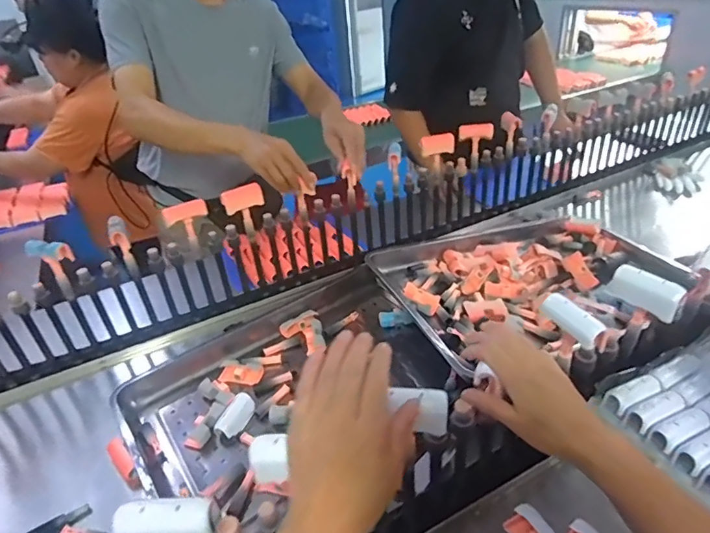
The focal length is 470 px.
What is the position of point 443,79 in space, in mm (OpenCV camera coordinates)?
(263, -553, 1405)

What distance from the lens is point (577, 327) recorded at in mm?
515

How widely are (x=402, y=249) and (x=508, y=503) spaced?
535 mm

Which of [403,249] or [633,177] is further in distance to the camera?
[633,177]

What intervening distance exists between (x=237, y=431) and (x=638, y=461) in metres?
0.567

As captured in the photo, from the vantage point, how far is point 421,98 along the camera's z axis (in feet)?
4.679

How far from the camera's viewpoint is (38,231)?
1558 mm

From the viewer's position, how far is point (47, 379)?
915 mm

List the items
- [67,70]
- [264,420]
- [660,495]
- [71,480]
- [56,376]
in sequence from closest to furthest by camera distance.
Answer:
[660,495] → [264,420] → [56,376] → [71,480] → [67,70]

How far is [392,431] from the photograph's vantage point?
346 millimetres

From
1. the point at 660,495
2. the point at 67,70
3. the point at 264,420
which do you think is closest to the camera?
the point at 660,495

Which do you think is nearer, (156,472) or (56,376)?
(156,472)

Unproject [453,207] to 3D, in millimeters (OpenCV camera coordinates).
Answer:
(252, -152, 1215)

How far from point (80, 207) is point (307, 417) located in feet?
5.484

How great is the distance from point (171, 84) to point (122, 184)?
0.607 metres

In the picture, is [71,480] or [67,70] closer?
[71,480]

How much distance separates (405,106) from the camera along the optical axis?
1.450m

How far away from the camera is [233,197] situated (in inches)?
36.17

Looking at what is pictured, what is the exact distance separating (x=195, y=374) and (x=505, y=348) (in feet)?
2.006

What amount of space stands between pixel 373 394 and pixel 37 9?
1612 mm

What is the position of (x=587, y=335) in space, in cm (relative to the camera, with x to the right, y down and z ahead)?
(25.0, 7.5, 51.1)

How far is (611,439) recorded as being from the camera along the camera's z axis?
1.360ft

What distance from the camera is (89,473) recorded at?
41.07 inches
